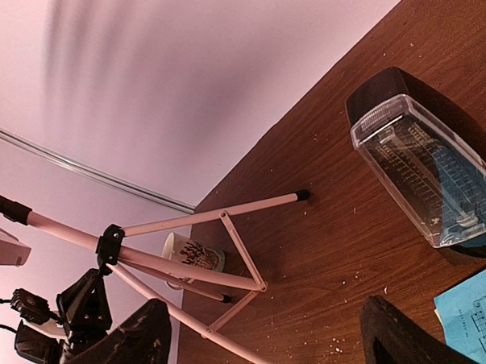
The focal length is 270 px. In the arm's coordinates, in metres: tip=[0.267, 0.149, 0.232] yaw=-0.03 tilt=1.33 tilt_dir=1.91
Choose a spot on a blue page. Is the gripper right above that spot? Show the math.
Blue page: at (476, 311)
Spot straight below the gripper: (460, 313)
Gap right in the image ≈ 0.016 m
Gap up in the image ≈ -0.005 m
Image right, in the arm's axes = (cos(yaw), sin(yaw)) = (cos(-0.03), sin(-0.03)) = (1.000, -0.030)
Image up, in the arm's axes = (-sin(yaw), cos(yaw)) = (0.030, 1.000)
Move = gap right × image right + gap up × image up = 0.016 × (1.000, -0.030) + (-0.005) × (0.030, 1.000) = (0.016, -0.005) m
New position = tip + move = (0.267, 0.149) + (0.016, -0.005) = (0.283, 0.144) m
Distance to move = √(0.016² + (-0.005)²) = 0.017 m
Lined up (within 0.02 m)? 0.017 < 0.02, so yes
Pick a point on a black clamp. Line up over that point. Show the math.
Black clamp: at (109, 243)
Spot straight below the gripper: (460, 313)
Gap right in the image ≈ -0.262 m
Gap up in the image ≈ 0.112 m
Image right, in the arm's axes = (cos(yaw), sin(yaw)) = (cos(-0.03), sin(-0.03)) = (1.000, -0.030)
Image up, in the arm's axes = (-sin(yaw), cos(yaw)) = (0.030, 1.000)
Move = gap right × image right + gap up × image up = -0.262 × (1.000, -0.030) + 0.112 × (0.030, 1.000) = (-0.259, 0.120) m
New position = tip + move = (0.267, 0.149) + (-0.259, 0.120) = (0.008, 0.269) m
Distance to move = √((-0.259)² + 0.120²) = 0.285 m
Lined up to begin with (within 0.02 m)? 0.285 ≥ 0.02, so no
